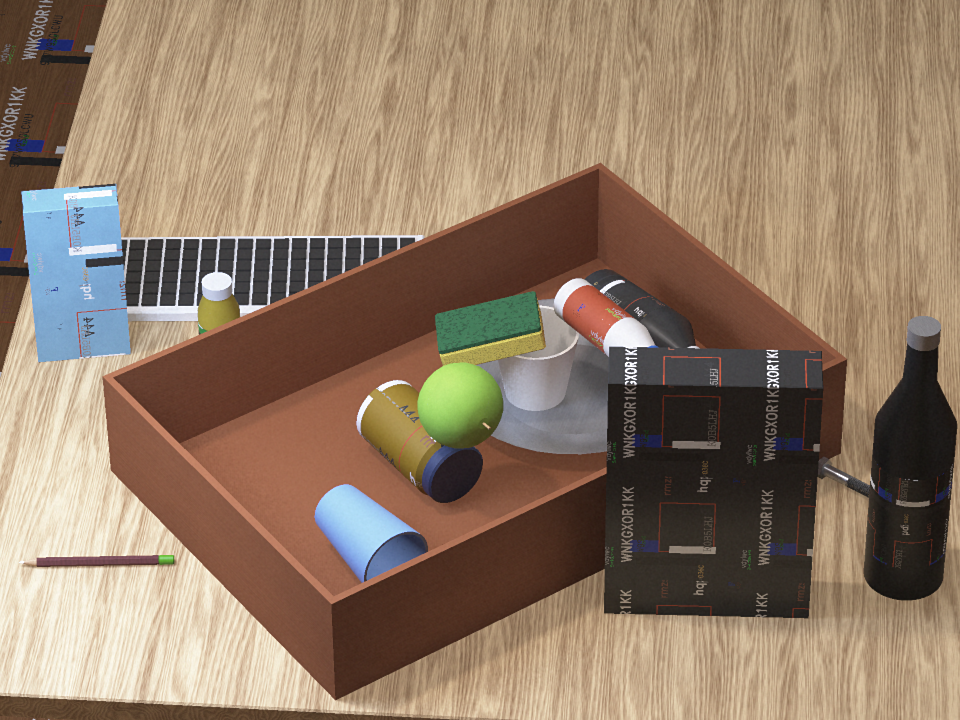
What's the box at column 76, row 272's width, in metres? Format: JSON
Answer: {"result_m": 0.09}
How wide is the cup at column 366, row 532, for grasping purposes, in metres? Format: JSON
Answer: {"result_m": 0.06}
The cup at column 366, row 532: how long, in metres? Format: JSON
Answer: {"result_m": 0.09}
